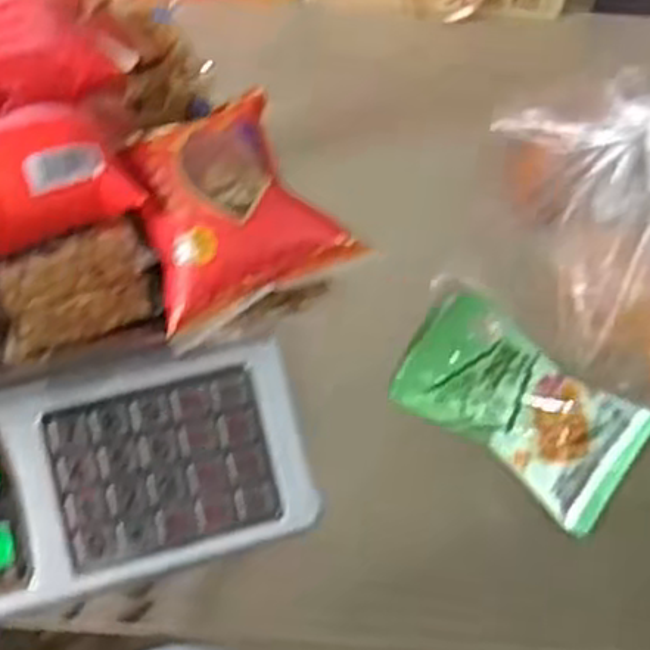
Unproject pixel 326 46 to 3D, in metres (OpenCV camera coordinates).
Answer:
(0.001, -0.454, 1.672)

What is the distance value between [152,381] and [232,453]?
0.06 metres

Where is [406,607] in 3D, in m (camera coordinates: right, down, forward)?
(0.075, 0.271, 1.029)

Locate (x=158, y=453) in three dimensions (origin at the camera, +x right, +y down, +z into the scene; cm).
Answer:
(-8.8, 6.7, 54.2)

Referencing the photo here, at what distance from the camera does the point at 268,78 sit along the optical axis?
168.9 cm

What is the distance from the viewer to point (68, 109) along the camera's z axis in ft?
1.58

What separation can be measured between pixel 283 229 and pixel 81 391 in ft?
0.48

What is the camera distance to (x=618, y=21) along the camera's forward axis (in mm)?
1639

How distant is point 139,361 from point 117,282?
53 mm

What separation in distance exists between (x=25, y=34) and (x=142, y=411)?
0.20 meters

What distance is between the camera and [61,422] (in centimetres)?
52.9

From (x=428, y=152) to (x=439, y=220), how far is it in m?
0.12

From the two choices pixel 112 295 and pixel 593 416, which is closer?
pixel 112 295

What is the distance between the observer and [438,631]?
39.41 inches

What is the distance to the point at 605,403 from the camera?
23.67 inches

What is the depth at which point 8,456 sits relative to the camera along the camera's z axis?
1.710 feet

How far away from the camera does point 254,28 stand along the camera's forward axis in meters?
1.64

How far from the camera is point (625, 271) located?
616 mm
